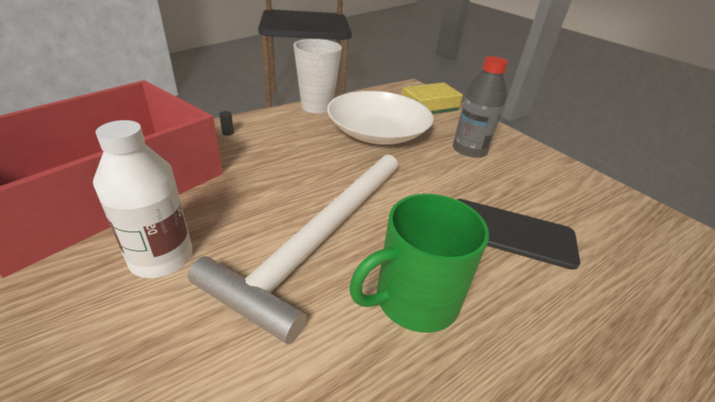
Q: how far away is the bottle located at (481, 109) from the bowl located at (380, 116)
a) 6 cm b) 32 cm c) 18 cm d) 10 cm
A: c) 18 cm
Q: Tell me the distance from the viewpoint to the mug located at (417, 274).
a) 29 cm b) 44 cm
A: a) 29 cm
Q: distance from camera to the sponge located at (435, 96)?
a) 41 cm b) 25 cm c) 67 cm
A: c) 67 cm
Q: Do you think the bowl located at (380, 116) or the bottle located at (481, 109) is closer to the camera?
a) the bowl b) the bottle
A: b) the bottle
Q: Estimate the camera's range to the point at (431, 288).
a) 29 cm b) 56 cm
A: a) 29 cm
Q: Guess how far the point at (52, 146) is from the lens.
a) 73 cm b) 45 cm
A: b) 45 cm
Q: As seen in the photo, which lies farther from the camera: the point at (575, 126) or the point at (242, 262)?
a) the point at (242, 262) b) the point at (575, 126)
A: b) the point at (575, 126)
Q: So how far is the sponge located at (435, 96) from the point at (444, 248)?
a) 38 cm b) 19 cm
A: a) 38 cm
